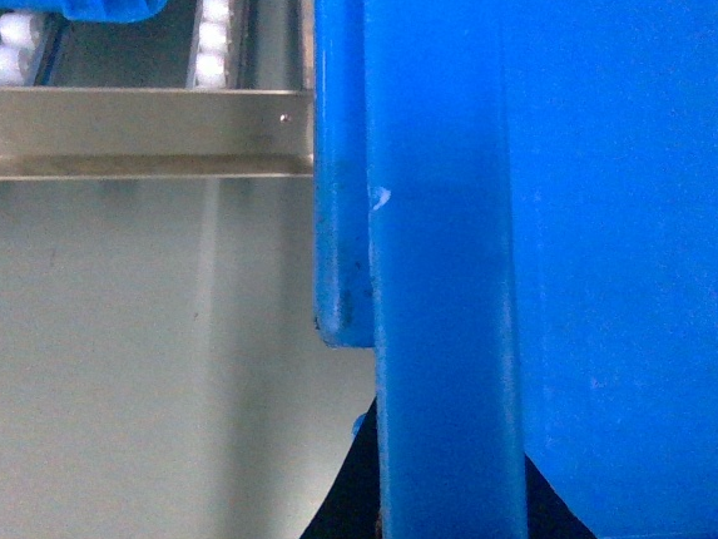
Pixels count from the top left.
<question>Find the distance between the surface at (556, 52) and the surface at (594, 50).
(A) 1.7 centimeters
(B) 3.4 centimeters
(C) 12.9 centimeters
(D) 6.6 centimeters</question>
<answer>A</answer>
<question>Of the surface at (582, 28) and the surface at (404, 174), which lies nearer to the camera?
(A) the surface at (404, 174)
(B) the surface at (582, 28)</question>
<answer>A</answer>
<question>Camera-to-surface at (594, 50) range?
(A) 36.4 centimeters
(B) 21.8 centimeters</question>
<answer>B</answer>
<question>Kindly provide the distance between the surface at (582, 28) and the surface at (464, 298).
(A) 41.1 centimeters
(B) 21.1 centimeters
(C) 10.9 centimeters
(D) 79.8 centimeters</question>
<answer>B</answer>
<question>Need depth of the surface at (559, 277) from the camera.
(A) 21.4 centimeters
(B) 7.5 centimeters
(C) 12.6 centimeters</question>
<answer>A</answer>
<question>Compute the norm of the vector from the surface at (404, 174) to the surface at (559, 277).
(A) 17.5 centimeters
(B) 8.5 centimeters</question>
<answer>A</answer>
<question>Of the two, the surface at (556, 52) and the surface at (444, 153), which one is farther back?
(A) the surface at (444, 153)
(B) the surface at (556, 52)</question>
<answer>B</answer>
